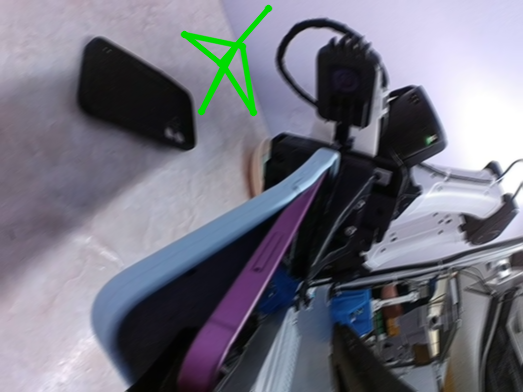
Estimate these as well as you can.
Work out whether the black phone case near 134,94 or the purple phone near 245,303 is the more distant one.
It would be the black phone case.
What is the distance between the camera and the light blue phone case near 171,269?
6.7 centimeters from the camera.
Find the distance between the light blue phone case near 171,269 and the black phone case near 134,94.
Around 22.6 centimeters.
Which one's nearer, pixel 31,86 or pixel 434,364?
Should be pixel 31,86.
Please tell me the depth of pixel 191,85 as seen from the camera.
Close to 35.0 centimeters.
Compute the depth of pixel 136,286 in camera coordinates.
Looks like 6.1 centimeters.
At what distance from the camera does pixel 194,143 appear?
Around 31.1 centimeters.
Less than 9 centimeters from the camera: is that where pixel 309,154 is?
no
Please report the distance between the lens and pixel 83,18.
Maybe 18.5 centimeters.
